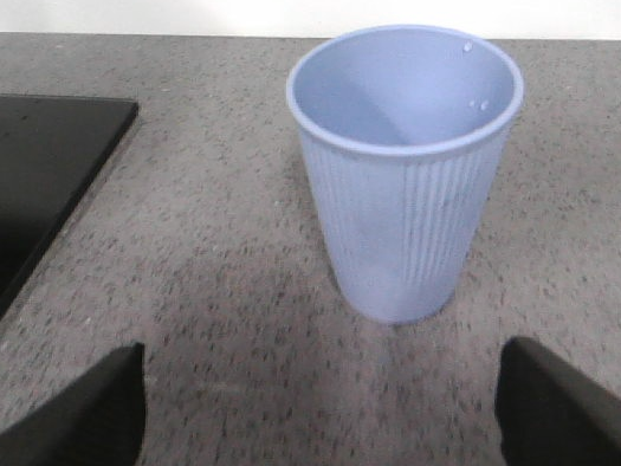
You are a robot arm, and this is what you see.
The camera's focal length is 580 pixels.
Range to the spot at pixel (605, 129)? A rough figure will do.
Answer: 0.36 m.
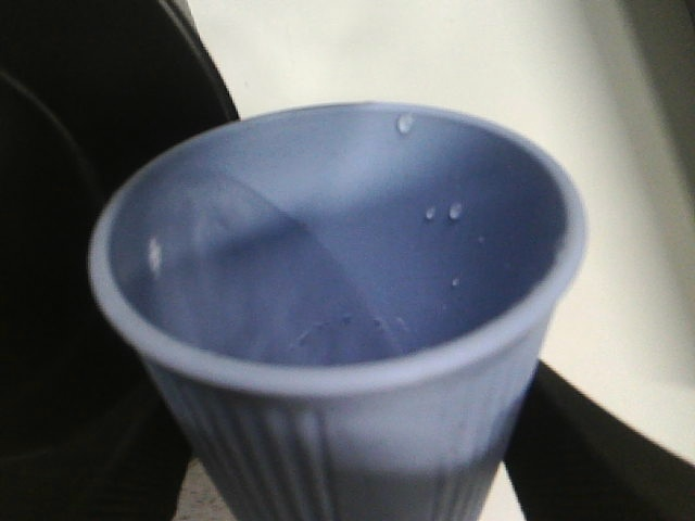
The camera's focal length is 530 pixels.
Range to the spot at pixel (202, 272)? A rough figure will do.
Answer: 0.13 m.
